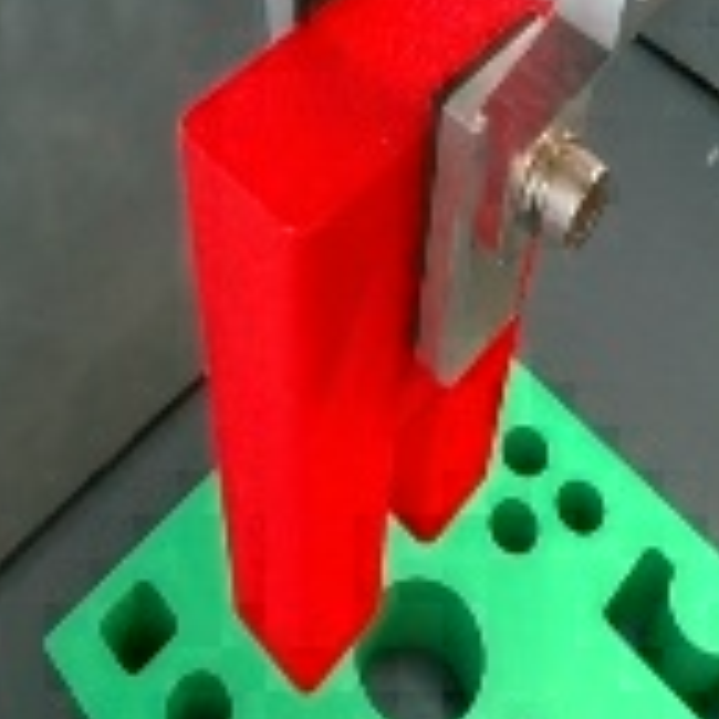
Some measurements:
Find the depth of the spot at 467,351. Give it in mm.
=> 146 millimeters.
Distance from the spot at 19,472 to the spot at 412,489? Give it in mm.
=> 280 millimeters.
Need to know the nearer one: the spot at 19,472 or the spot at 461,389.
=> The spot at 461,389.
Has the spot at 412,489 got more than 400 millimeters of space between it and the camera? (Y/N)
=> N.
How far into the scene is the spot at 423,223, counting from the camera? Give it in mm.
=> 131 millimeters.
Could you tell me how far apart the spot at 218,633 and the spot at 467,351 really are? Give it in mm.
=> 234 millimeters.
